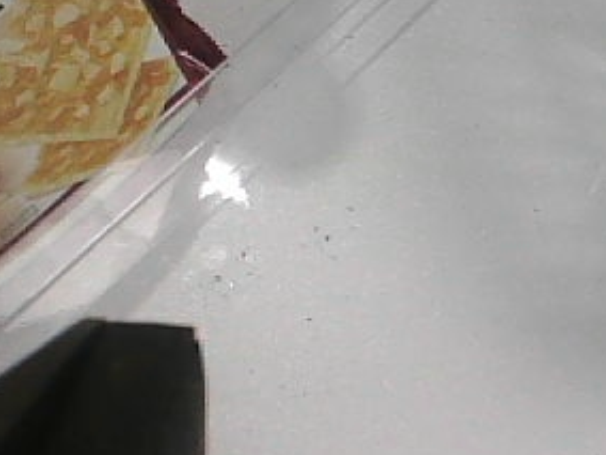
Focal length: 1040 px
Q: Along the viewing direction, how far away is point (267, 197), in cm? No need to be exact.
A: 39 cm
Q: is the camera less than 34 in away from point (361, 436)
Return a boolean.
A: True
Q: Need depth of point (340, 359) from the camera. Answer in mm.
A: 362 mm
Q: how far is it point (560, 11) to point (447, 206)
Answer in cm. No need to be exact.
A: 10 cm
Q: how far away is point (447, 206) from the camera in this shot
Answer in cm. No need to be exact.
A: 38 cm
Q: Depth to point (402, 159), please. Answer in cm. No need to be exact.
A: 40 cm
